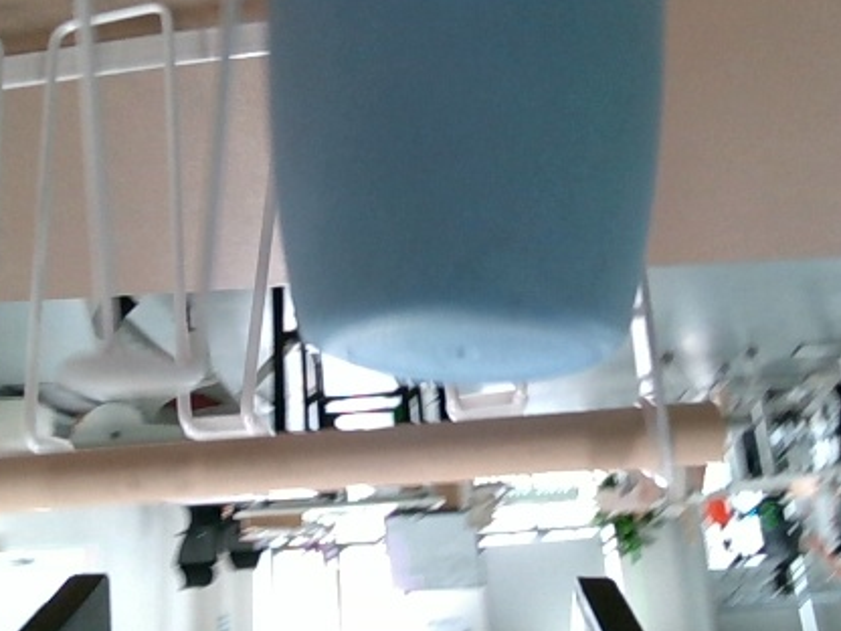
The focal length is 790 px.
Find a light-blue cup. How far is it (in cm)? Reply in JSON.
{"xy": [461, 83], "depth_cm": 12.9}
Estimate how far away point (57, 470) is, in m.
0.181
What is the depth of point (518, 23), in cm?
13.0
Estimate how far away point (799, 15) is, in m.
0.305
